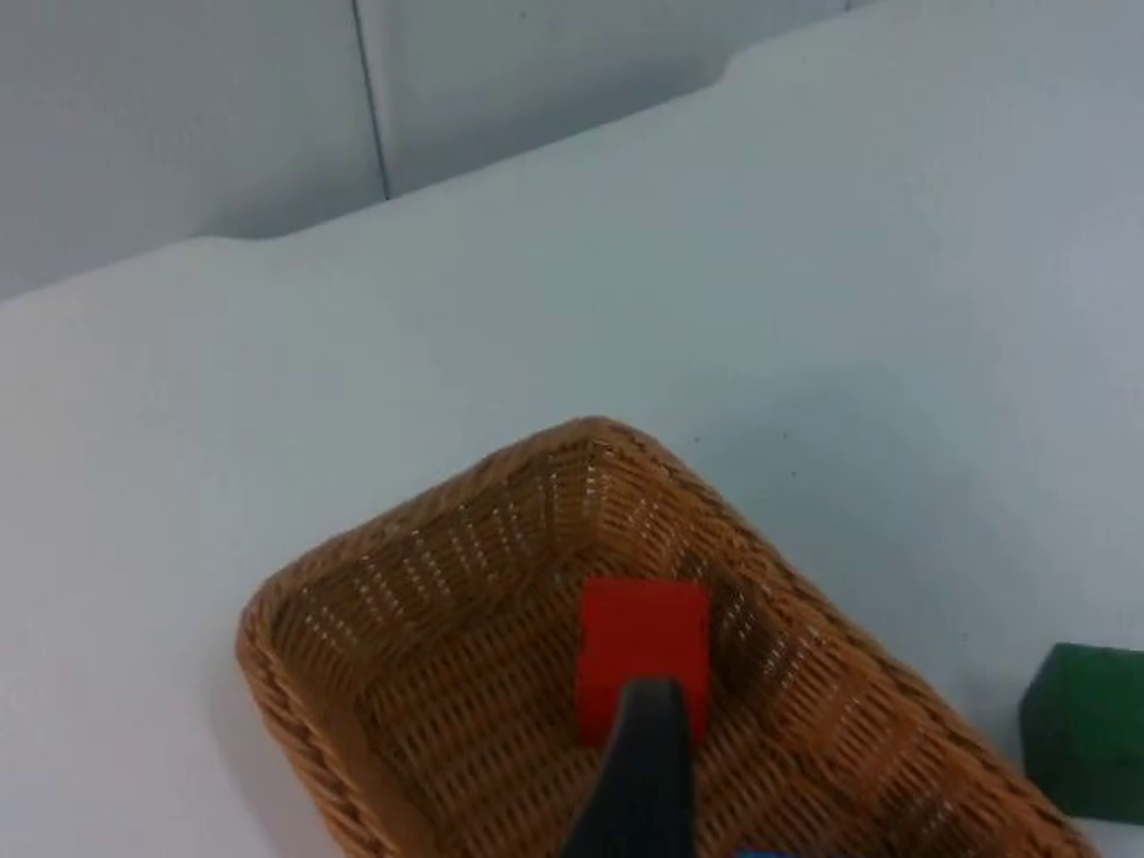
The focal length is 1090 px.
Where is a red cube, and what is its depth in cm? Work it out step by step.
Pixel: (642, 642)
Endpoints: (578, 662), (708, 662)
Span in pixels = 708 − 578 = 130 px
Physical span ≈ 4.9 cm
Depth = focal length × physical span / span in pixels = 1090 × 4.9 / 130 = 41.1 cm
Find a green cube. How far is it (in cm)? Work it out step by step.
Pixel: (1089, 726)
Endpoints: (1081, 646), (1081, 815)
Span in pixels = 815 − 646 = 169 px
Physical span ≈ 6.5 cm
Depth = focal length × physical span / span in pixels = 1090 × 6.5 / 169 = 41.9 cm
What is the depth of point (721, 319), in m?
0.632
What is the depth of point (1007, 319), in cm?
63.1
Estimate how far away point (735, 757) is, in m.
0.444
